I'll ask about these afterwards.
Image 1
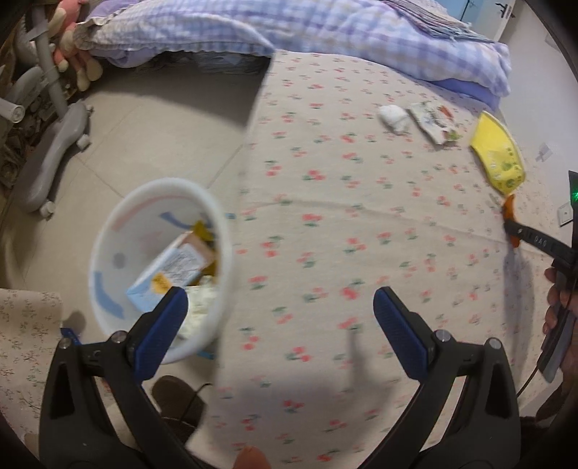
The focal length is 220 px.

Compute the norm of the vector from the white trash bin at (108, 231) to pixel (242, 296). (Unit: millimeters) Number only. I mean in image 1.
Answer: 184
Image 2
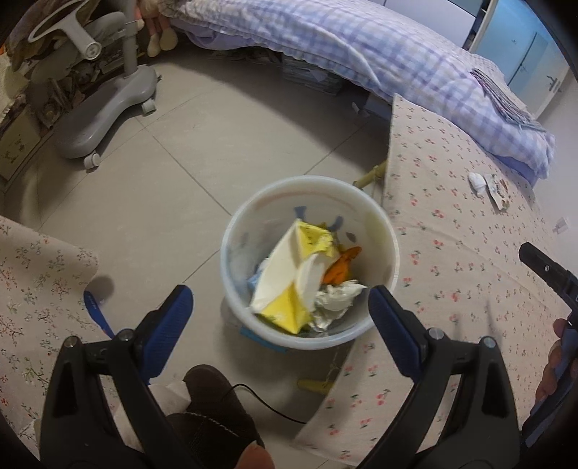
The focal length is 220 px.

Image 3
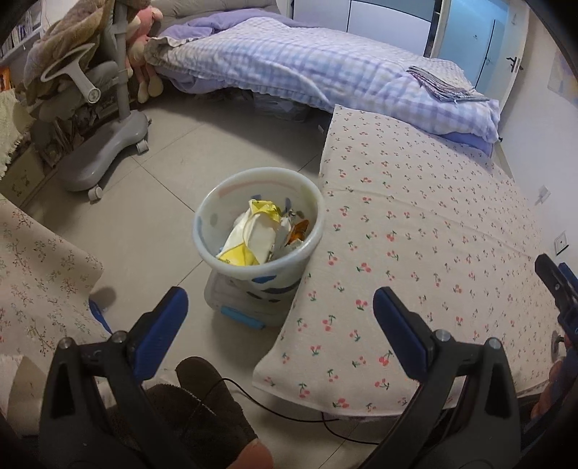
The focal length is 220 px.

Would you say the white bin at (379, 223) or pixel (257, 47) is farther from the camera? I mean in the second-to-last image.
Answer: pixel (257, 47)
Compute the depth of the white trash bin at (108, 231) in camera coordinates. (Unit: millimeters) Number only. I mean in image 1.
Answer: 205
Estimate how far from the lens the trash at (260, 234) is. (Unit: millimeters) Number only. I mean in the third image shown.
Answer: 300
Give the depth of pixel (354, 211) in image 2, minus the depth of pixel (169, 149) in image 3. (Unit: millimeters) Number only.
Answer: -611
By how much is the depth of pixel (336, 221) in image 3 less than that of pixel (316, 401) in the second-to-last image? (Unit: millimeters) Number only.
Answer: 106
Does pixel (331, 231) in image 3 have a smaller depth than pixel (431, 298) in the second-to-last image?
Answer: Nope.
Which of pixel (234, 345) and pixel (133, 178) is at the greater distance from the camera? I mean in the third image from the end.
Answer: pixel (133, 178)
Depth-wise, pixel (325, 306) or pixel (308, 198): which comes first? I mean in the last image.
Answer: pixel (325, 306)
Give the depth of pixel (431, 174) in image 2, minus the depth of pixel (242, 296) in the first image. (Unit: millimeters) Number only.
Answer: 99
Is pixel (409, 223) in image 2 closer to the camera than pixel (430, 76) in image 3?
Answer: Yep.
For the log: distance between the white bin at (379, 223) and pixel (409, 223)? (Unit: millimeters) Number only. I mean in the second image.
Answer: 48
